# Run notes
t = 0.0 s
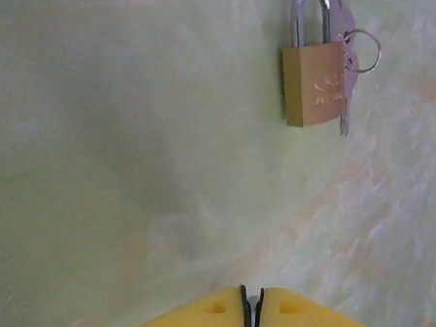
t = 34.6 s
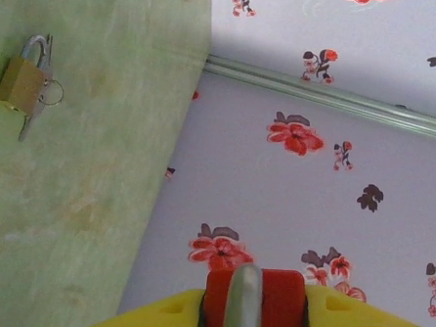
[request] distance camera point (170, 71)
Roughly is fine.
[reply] About 521 mm.
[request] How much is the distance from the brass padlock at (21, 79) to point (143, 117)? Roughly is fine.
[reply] About 257 mm.
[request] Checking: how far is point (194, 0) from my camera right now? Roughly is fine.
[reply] About 539 mm.
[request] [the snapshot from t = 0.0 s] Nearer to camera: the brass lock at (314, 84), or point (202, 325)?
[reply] Point (202, 325).
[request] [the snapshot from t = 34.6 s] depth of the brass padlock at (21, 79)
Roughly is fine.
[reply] About 204 mm.
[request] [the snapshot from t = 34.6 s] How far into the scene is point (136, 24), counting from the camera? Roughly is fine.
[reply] About 360 mm.
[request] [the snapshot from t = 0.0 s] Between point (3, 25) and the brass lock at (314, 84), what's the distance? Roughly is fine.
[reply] About 81 mm.
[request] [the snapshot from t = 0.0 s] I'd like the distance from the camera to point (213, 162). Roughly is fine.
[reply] About 107 mm.
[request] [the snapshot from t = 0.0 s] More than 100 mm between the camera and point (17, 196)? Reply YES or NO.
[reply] NO.
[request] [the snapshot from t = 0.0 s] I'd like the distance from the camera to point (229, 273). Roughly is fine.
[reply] About 119 mm.
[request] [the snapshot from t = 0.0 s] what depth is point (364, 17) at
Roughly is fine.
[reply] About 145 mm.
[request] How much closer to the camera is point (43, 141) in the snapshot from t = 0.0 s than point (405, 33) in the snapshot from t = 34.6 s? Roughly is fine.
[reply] 516 mm.
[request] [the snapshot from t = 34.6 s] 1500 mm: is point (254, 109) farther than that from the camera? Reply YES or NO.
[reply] NO.
